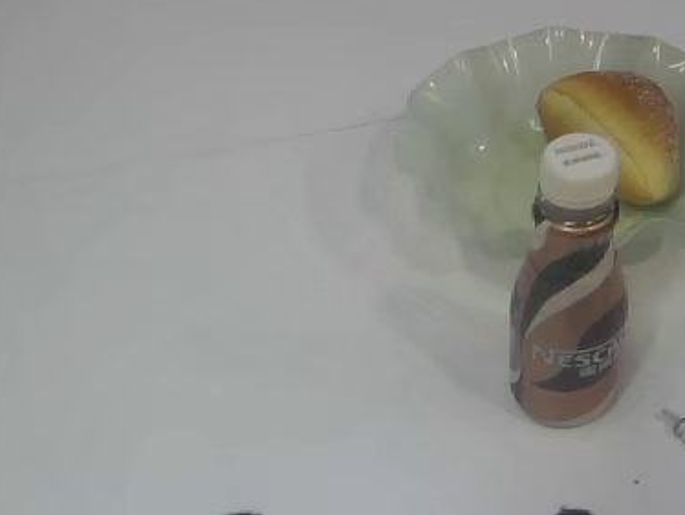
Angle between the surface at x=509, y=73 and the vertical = 44°
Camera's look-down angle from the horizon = 44°
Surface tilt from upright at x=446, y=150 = 41°
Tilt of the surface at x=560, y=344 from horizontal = 82°
